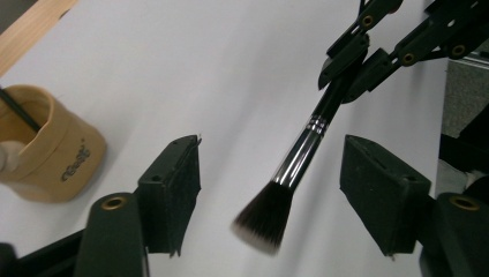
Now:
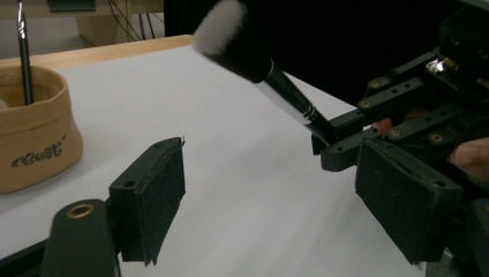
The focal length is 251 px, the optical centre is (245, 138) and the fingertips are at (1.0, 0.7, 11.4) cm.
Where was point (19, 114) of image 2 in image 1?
[37, 145]
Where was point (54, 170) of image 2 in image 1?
[93, 166]
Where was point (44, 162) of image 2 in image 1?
[82, 166]
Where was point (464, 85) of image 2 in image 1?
out of view
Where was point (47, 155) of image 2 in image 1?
[81, 160]
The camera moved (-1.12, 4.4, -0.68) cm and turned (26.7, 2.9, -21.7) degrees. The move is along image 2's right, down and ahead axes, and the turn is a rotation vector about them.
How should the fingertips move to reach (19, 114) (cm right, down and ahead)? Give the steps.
Match in image 1: (37, 145)
Lens distortion: small
Corrected for the turn = (37, 145) rotated by (-26.7, -2.9, 21.7) degrees = (-6, 179)
Shift in y = 179 − 114 = 65 px
Pixels from centre = 179 − 138 = 41 px
Depth = (focal length × move down − pixels from centre × move ahead) ÷ shift = (251 × 4.4 − 41 × (-0.68)) ÷ 65 = (1104.4 − (-27.88)) ÷ 65 = 1132.28 ÷ 65 = 17.4 cm
Right of the camera = (x − centre x) × depth ÷ focal length = (19 − 245) × 17.4 ÷ 251 = -15.7 cm
Down from the camera = (y − centre y) × depth ÷ focal length = (114 − 138) × 17.4 ÷ 251 = -1.7 cm
From the fingertips = (right, down, depth) − fingertips = (-15.7, -1.7, 17.4) − (1.0, 0.7, 11.4) = (-16.7, -2.4, 6.0) cm
Would closing now pinch that exact spot? no
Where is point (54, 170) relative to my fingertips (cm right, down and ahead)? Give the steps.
Match in image 1: (93, 166)
Lens distortion: small
Corrected for the turn = (93, 166) rotated by (-26.7, -2.9, 21.7) degrees = (32, 224)
Shift in y = 224 − 170 = 54 px
Pixels from centre = 224 − 138 = 86 px
Depth = (focal length × move down − pixels from centre × move ahead) ÷ shift = (251 × 4.4 − 86 × (-0.68)) ÷ 54 = (1104.4 − (-58.48)) ÷ 54 = 1162.88 ÷ 54 = 21.5 cm
Right of the camera = (x − centre x) × depth ÷ focal length = (54 − 245) × 21.5 ÷ 251 = -16.4 cm
Down from the camera = (y − centre y) × depth ÷ focal length = (170 − 138) × 21.5 ÷ 251 = 2.7 cm
From the fingertips = (right, down, depth) − fingertips = (-16.4, 2.7, 21.5) − (1.0, 0.7, 11.4) = (-17.4, 2.0, 10.1) cm
Would closing now pinch that exact spot? no
